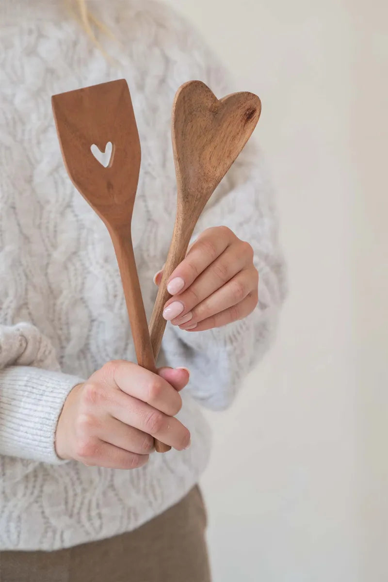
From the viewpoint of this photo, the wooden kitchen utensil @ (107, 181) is 64.2 centimetres away.
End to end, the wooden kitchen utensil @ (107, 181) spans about 29.8 centimetres.
